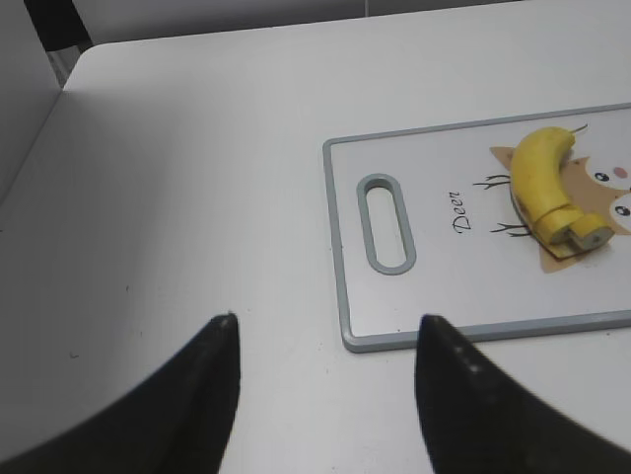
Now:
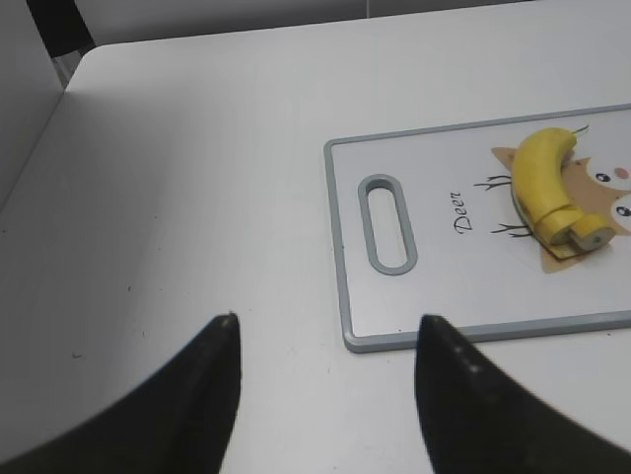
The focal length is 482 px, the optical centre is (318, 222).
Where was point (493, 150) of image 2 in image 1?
[491, 149]
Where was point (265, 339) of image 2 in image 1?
[264, 339]
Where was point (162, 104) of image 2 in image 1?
[160, 103]
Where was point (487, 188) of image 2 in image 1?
[486, 187]
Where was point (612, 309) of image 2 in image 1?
[611, 309]
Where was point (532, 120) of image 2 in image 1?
[531, 120]
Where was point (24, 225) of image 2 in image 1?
[21, 225]
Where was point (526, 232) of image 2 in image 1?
[525, 232]
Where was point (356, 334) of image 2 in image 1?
[355, 334]
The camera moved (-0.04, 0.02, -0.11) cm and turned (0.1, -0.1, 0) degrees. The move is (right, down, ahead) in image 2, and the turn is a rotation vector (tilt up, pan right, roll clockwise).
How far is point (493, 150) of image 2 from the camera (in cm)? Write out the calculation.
Match in image 1: (491, 149)
Lens distortion: small
Without the rotation = (491, 149) rotated by (-0.1, 0.1, 0) degrees = (492, 150)
Shift in x = 492 - 493 = -1 px, too small to triangulate
Depth by eye ≈ 45.8 cm
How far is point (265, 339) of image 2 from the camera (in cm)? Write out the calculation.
Match in image 1: (264, 339)
Lens distortion: small
Without the rotation = (264, 339) rotated by (-0.1, 0.1, 0) degrees = (265, 340)
Shift in y = 340 - 339 = 1 px, too small to triangulate
Depth by eye ≈ 36.2 cm
